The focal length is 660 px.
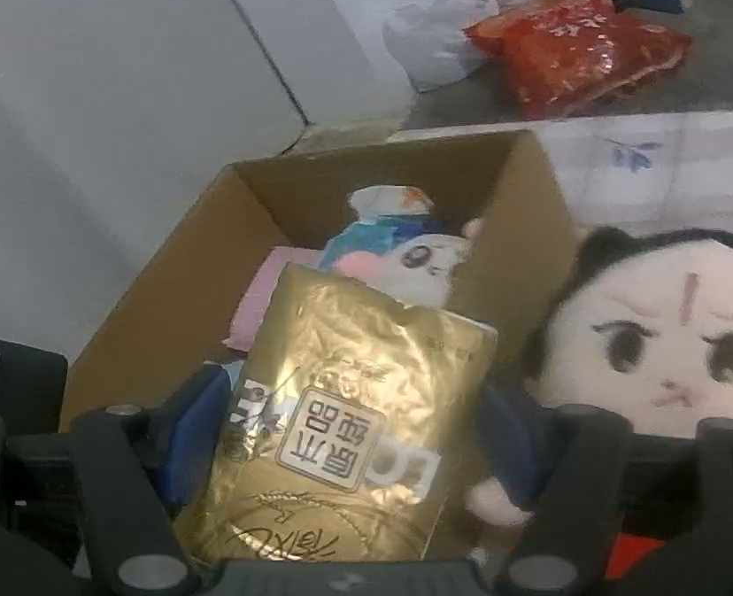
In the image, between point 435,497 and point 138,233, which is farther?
point 138,233

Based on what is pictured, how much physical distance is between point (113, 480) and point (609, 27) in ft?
4.543

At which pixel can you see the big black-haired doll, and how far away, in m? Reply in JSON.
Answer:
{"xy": [692, 354], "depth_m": 0.239}

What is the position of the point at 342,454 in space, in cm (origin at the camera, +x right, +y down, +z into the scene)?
(-0.4, 2.6, 10.8)

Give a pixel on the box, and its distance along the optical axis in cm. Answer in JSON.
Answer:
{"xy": [532, 187], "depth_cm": 36.6}

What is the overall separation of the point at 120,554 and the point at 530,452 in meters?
0.057

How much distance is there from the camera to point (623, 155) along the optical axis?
491 millimetres

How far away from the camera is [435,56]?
4.867ft

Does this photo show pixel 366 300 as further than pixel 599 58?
No

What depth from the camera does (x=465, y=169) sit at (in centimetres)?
44.7

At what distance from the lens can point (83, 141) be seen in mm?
1258

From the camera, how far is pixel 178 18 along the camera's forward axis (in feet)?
4.600

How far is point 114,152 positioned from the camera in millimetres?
1322

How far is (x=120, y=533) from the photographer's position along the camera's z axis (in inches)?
2.44

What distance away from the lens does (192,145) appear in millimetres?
1470

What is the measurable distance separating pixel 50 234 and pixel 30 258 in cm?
6.5

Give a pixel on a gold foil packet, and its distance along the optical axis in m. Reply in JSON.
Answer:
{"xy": [338, 436], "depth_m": 0.110}

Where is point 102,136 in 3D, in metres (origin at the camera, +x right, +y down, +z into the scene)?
(-0.563, -0.336, 1.291)

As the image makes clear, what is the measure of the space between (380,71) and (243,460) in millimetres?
1530

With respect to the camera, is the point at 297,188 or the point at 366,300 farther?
the point at 297,188
